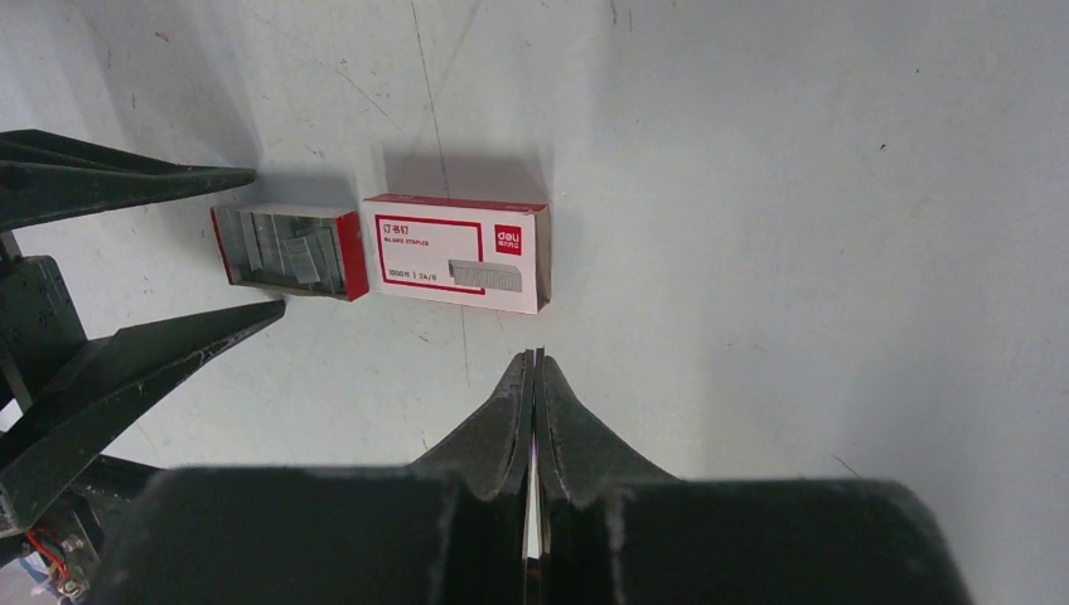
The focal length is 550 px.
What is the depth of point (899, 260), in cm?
15.9
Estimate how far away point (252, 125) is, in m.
0.222
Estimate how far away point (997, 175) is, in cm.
14.3
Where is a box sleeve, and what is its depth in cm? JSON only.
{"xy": [460, 252], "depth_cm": 19.3}
